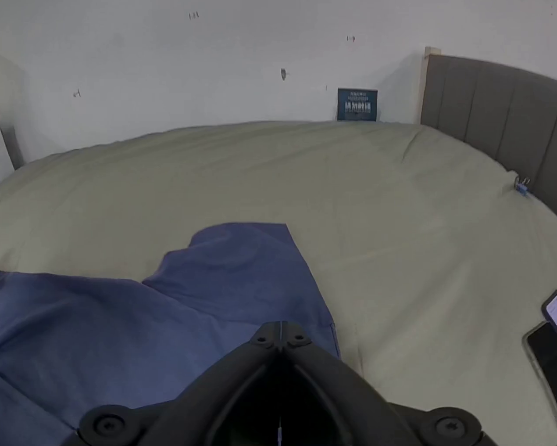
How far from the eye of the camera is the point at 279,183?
47.0cm

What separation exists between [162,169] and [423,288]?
0.589 m

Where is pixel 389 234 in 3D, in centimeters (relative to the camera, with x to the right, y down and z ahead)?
(16.1, 1.7, 33.8)

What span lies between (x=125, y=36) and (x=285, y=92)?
29.10 inches

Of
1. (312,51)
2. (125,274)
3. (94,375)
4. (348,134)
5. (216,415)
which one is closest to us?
(216,415)

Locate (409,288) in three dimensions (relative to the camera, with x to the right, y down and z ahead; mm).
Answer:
(156, 79, 264)

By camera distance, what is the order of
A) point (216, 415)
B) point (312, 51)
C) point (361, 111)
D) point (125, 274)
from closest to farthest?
point (216, 415)
point (125, 274)
point (312, 51)
point (361, 111)

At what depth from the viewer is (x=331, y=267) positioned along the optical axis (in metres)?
0.300

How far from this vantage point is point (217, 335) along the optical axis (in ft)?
0.752

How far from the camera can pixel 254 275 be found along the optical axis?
0.284 metres

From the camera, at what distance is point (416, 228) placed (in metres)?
0.341

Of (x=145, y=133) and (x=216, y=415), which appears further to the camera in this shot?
(x=145, y=133)

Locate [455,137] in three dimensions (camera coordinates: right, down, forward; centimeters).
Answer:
(58.6, -28.1, 65.5)

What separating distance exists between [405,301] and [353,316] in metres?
0.066

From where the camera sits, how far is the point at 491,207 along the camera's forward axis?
1.155ft

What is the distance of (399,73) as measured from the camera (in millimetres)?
850

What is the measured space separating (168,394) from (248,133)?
0.716 metres

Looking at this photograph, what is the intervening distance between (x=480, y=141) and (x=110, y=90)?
1.409 meters

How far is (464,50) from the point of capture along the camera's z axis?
2.439 ft

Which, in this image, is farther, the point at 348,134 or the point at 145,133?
the point at 145,133

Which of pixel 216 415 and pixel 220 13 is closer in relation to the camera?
pixel 216 415

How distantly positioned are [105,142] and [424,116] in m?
1.431

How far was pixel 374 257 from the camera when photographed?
0.307 meters
